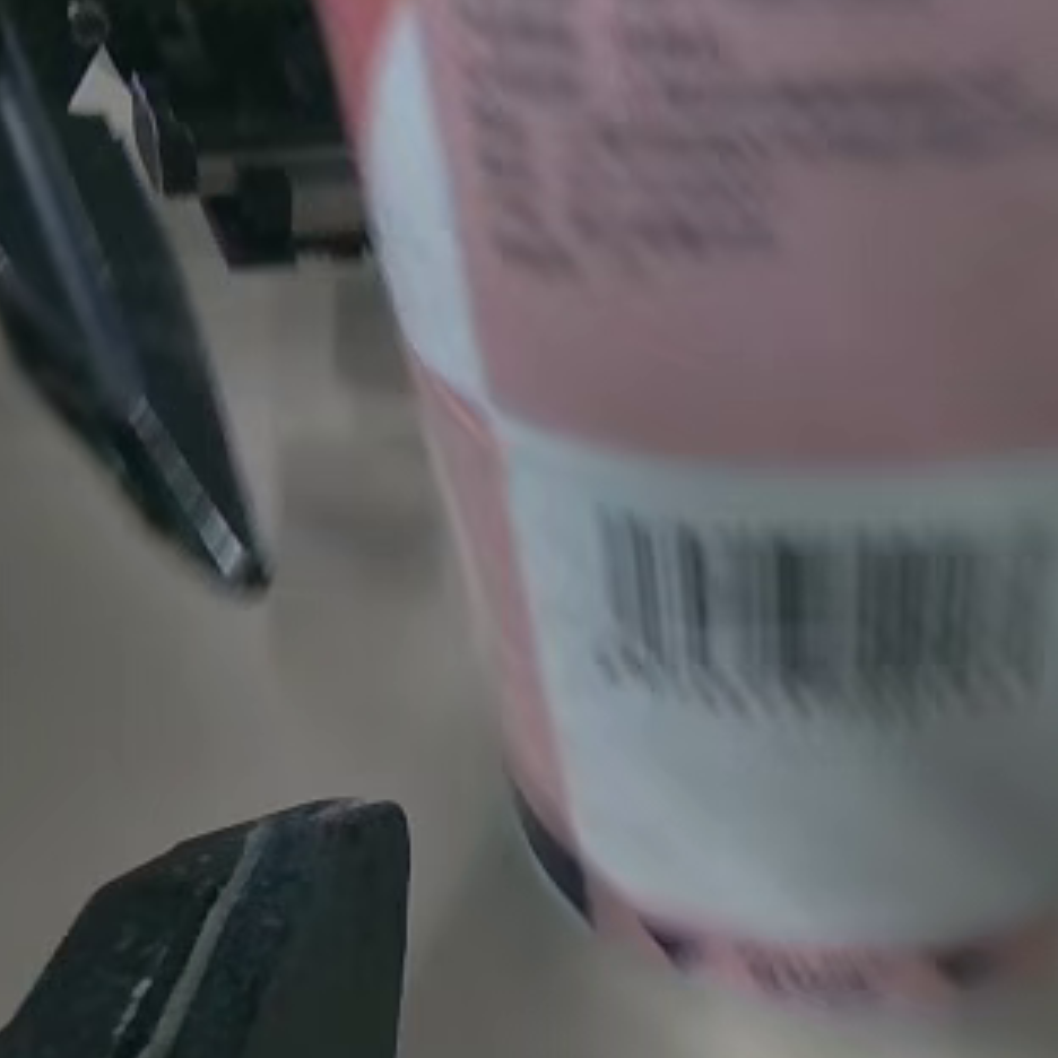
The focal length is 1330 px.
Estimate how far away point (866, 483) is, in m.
0.069
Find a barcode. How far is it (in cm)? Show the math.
Pixel: (754, 618)
Edge pixels: (608, 612), (1045, 626)
Size in pixels = √((1045 − 608)² + (626 − 612)²) = 437 px
Physical size ≈ 2.6 cm
Depth = focal length × physical size ÷ size in pixels = 1330 × 2.6 ÷ 437 = 7.9 cm
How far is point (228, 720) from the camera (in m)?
0.121
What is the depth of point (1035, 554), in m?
0.074
